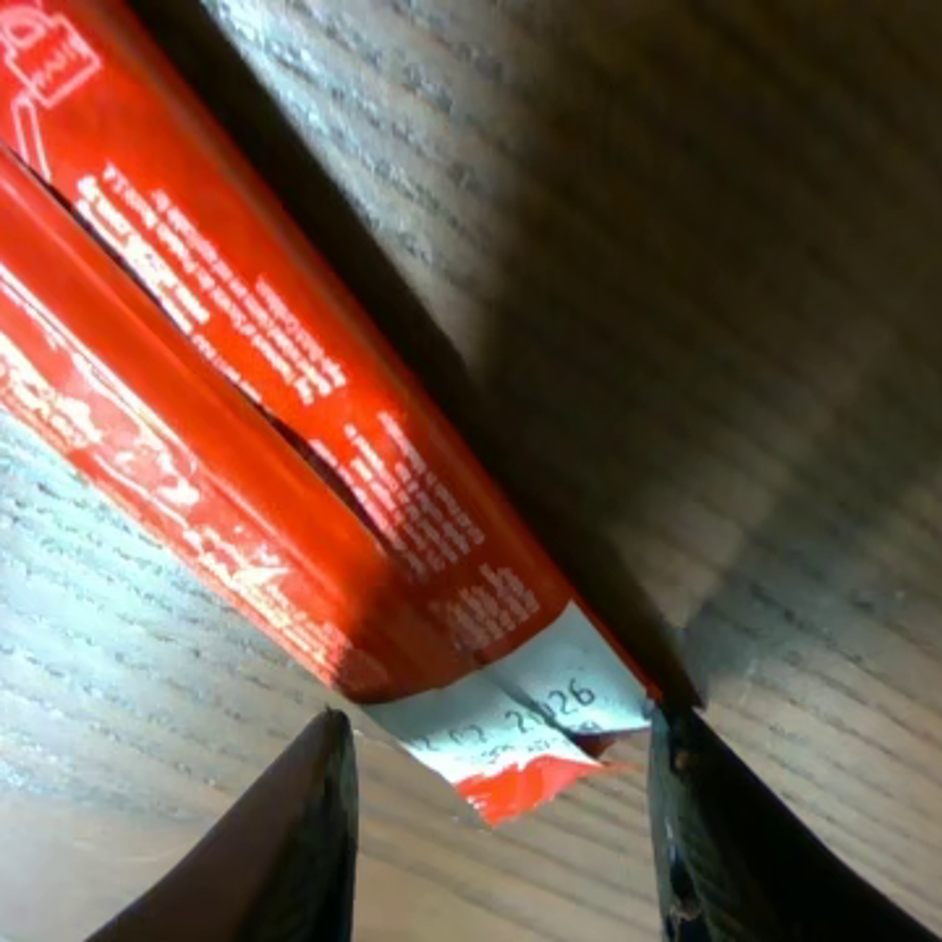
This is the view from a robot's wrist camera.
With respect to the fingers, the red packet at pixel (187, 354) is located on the left.
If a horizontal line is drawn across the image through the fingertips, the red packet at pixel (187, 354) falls above it.
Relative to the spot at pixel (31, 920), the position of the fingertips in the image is higher.
